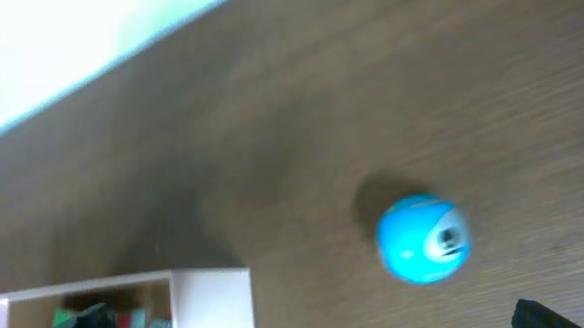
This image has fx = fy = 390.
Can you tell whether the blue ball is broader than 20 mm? Yes.
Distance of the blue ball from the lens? About 243 mm.
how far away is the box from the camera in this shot About 273 mm.
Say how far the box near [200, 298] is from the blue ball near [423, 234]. About 159 mm.
